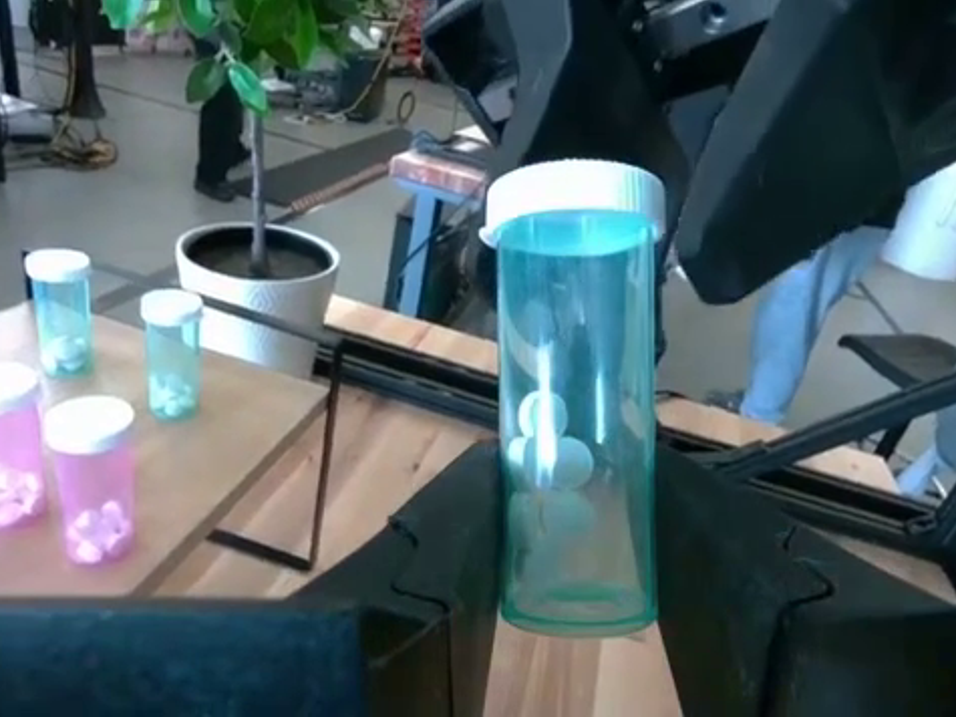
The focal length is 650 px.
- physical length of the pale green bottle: 5.9 cm
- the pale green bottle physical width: 2.2 cm
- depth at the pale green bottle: 9.2 cm
